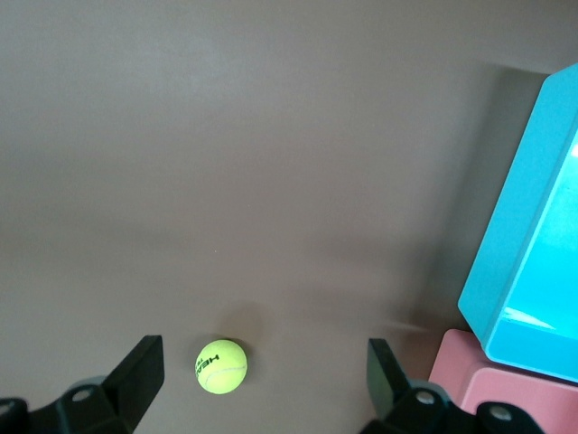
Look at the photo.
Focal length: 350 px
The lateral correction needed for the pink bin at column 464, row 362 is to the right.
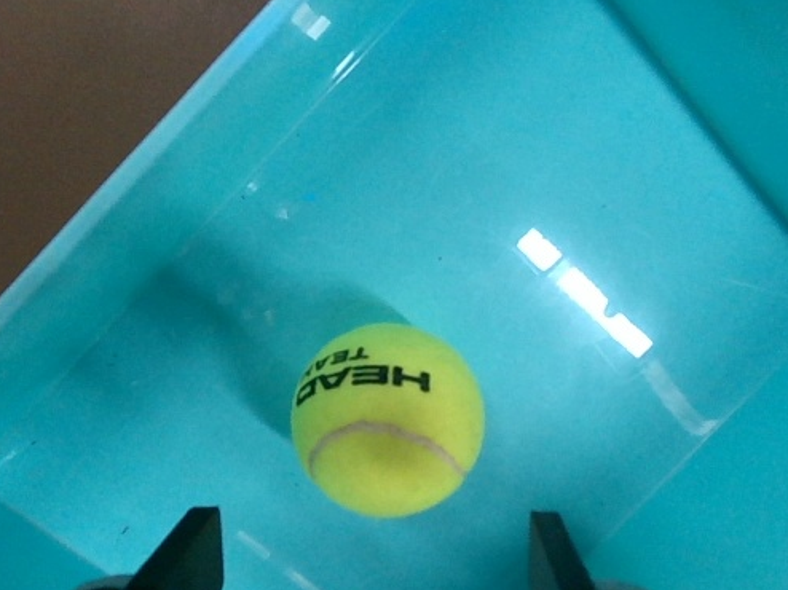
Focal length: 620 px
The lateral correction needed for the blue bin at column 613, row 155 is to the right.
